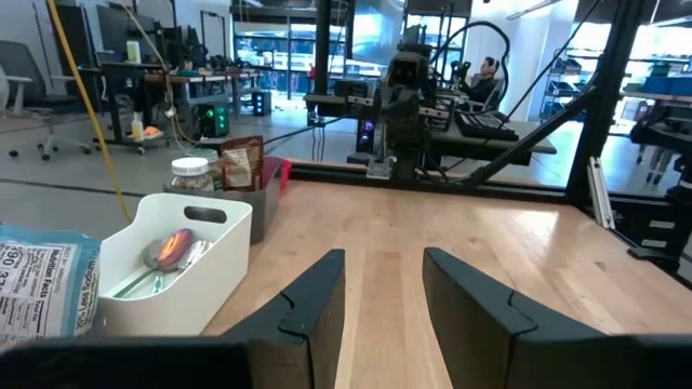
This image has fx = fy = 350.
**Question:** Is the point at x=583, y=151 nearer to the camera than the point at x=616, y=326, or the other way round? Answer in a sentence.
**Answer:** In the comparison between the point at x=616, y=326 and the point at x=583, y=151, the closer to the camera is the point at x=616, y=326.

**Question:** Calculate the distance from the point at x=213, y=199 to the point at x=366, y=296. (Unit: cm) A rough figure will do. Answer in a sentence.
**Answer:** The vector from the point at x=213, y=199 to the point at x=366, y=296 has a length of 22 centimeters.

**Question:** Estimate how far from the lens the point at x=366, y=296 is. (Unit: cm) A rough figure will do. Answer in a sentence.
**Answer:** The point at x=366, y=296 lies at roughly 40 centimeters from the camera.

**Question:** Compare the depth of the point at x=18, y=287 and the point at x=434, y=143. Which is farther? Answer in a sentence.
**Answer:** Depth comparison of the point at x=18, y=287 and the point at x=434, y=143: the farther is the point at x=434, y=143.

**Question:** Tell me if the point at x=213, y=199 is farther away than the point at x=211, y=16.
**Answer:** No

